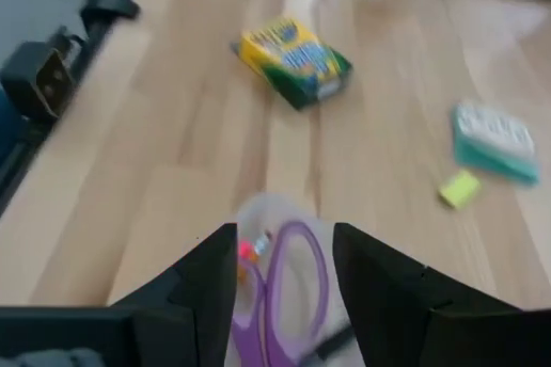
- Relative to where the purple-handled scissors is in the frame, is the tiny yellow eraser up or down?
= up
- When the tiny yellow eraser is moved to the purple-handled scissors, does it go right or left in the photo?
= left
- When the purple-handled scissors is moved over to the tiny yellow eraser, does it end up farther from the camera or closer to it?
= farther
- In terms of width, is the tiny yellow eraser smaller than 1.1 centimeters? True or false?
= False
